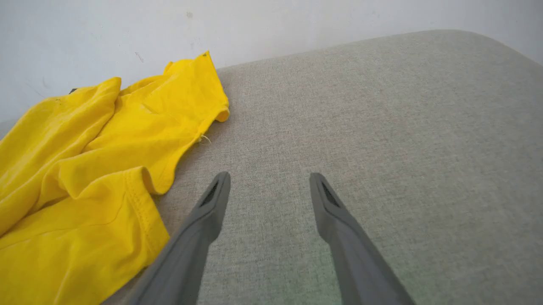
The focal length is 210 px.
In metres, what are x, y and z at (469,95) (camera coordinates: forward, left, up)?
(0.174, -0.173, 0.048)

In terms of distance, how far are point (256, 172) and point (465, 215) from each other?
0.416ft

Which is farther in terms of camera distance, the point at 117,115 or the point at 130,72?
the point at 130,72

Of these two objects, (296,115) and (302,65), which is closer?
(296,115)

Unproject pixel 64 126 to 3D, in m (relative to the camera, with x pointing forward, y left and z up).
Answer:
(0.195, 0.198, 0.024)

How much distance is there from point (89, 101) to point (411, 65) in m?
0.35

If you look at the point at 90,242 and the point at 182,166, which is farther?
the point at 182,166

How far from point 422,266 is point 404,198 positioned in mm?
37

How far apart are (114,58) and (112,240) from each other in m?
0.40

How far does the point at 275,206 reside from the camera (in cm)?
13.3

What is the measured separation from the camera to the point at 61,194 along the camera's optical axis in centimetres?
15.2

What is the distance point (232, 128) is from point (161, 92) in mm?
90

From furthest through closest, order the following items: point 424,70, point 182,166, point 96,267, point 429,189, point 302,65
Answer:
point 302,65 > point 424,70 > point 182,166 > point 429,189 > point 96,267

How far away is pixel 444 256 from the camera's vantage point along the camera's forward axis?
10.2 centimetres

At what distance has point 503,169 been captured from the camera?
127 mm

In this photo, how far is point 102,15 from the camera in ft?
1.06

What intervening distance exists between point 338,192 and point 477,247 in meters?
0.07

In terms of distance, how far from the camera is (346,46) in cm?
26.9

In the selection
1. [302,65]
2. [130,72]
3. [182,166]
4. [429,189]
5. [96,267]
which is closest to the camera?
[96,267]

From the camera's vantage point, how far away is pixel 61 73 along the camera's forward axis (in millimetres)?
394

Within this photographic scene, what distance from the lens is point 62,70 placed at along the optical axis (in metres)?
0.39

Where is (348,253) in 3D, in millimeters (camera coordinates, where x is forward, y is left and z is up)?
(67, -26, -33)

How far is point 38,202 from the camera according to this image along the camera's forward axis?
14.9 centimetres
